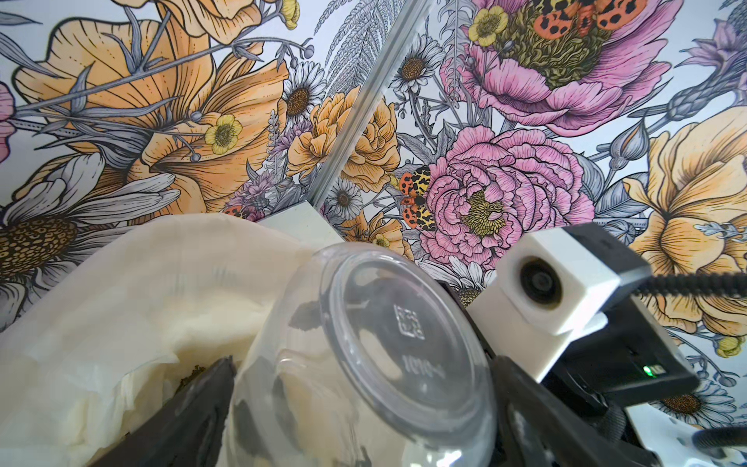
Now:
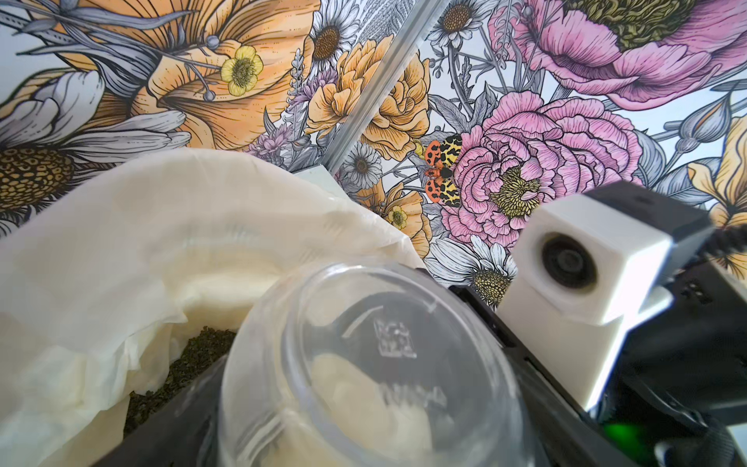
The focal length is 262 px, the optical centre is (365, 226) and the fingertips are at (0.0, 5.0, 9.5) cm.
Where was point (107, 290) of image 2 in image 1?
[107, 339]
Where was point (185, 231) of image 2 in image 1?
[174, 283]
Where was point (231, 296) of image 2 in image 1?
[218, 335]
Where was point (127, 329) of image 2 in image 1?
[122, 370]
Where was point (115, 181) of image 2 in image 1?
[113, 252]
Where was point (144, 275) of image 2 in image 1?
[139, 324]
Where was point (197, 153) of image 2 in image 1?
[180, 219]
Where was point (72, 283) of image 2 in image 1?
[81, 336]
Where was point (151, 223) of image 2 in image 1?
[143, 280]
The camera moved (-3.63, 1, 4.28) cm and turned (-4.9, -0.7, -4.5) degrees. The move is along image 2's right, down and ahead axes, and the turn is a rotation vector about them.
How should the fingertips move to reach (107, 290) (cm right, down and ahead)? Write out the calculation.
Match in image 1: (107, 339)
Lens distortion: small
With the camera's turn undone = (107, 339) rotated by (4.9, 0.7, 4.5) degrees = (114, 293)
Parallax in x = 114 - 107 = 7 px, too small to triangulate
Depth by eye ~ 14.1 cm
Right of the camera = (x - centre x) * depth / focal length = (107 - 365) * 14.1 / 262 = -13.9 cm
Down from the camera = (y - centre y) * depth / focal length = (290 - 226) * 14.1 / 262 = 3.4 cm
From the fingertips = (right, down, depth) - fingertips = (-13.9, 3.4, 14.1) - (0.0, 5.0, 9.5) = (-13.9, -1.6, 4.6) cm
Between the fingers? no
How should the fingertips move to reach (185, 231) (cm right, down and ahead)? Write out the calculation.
Match in image 1: (174, 283)
Lens distortion: small, but non-square pixels can throw off triangulation
Depth by eye ~ 20.2 cm
Right of the camera = (x - centre x) * depth / focal length = (185 - 365) * 20.2 / 262 = -13.9 cm
Down from the camera = (y - centre y) * depth / focal length = (231 - 226) * 20.2 / 262 = 0.4 cm
From the fingertips = (right, down, depth) - fingertips = (-13.9, 0.4, 20.2) - (0.0, 5.0, 9.5) = (-13.9, -4.6, 10.7) cm
Between the fingers? no
